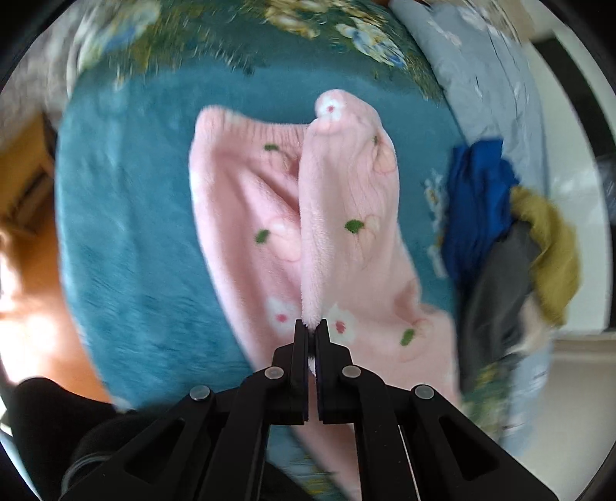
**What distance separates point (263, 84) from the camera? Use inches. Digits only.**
8.5

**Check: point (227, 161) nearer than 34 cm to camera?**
yes

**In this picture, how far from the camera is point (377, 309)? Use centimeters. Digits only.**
18.4

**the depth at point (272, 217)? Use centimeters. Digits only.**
17.1

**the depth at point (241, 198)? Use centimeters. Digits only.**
16.7

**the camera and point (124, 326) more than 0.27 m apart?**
no

